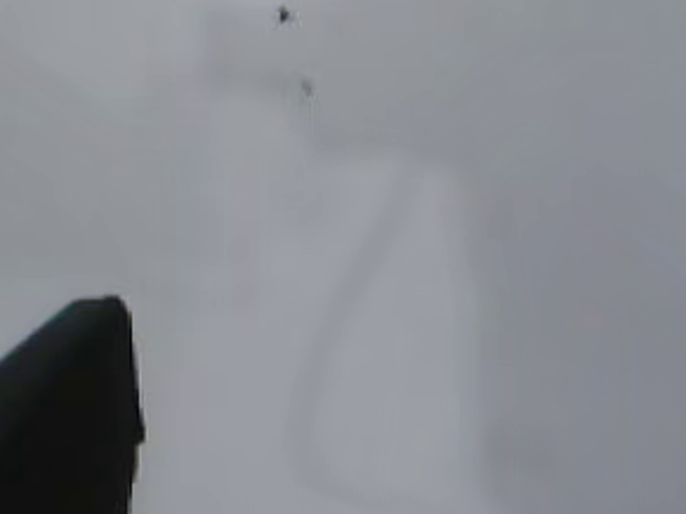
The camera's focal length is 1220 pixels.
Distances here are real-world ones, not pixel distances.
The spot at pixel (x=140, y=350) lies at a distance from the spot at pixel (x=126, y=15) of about 9.6 cm.
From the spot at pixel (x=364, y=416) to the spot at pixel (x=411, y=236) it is 5.5 cm.
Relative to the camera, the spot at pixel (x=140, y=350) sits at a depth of 35.5 cm.
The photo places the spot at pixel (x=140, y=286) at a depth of 34.7 cm.
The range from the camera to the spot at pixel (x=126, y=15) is 31.7 cm.
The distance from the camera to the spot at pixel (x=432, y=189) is 30.8 cm.
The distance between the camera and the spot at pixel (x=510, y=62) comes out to 28.9 cm.
